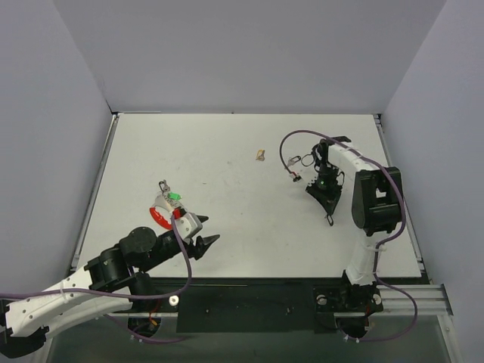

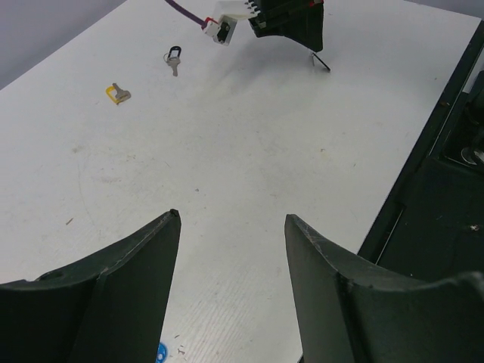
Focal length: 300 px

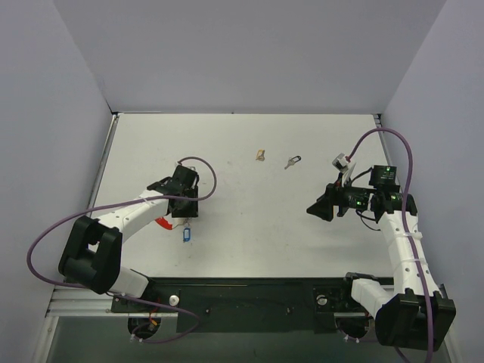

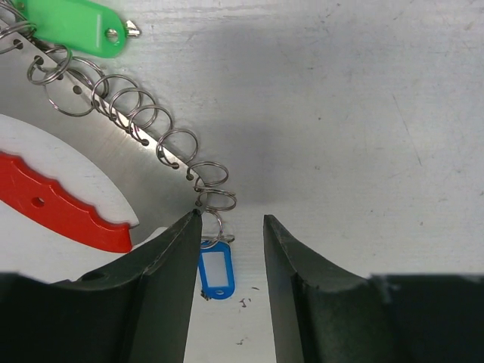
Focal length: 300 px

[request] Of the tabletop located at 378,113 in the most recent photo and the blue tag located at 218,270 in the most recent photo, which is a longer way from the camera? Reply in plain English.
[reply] The blue tag sits farther back.
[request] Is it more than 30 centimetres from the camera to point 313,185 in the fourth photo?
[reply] no
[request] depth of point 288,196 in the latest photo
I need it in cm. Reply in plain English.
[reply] That's 18.1 centimetres.
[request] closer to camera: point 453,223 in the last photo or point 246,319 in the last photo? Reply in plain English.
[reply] Point 453,223 in the last photo is closer to the camera.
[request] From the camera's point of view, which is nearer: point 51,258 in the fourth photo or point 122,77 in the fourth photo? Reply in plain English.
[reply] Point 122,77 in the fourth photo sits closer.
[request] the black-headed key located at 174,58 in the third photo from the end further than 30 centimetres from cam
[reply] yes
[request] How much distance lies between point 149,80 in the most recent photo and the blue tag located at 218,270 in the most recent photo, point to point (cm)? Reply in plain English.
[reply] 12.3 centimetres
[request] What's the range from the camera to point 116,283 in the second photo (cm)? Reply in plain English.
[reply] Estimated at 7.8 centimetres.
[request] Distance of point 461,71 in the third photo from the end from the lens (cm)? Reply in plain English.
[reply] 48.8 centimetres, roughly.
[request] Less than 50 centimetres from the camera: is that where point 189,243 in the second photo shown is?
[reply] yes
